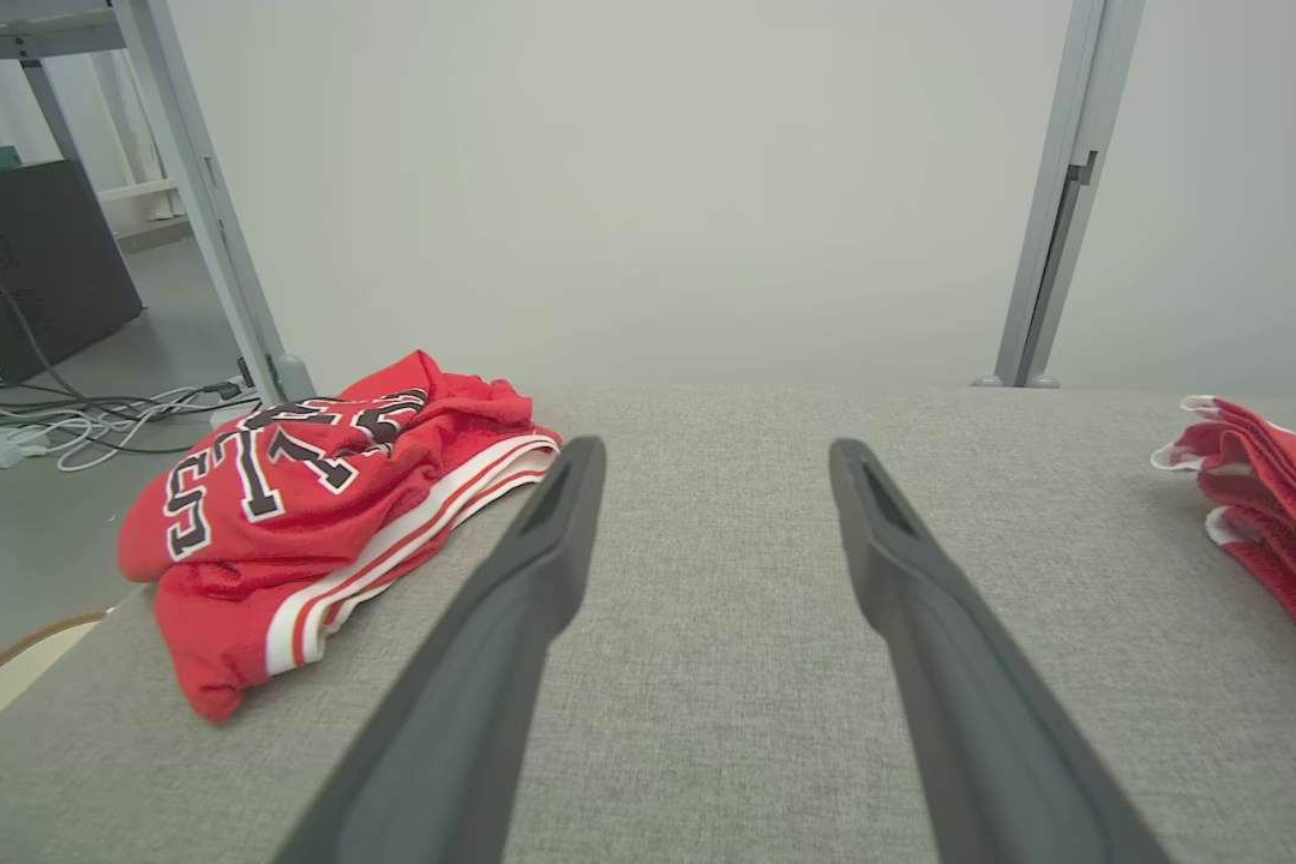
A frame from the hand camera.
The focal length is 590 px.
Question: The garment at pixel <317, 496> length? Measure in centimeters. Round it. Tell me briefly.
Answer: Approximately 21 cm.

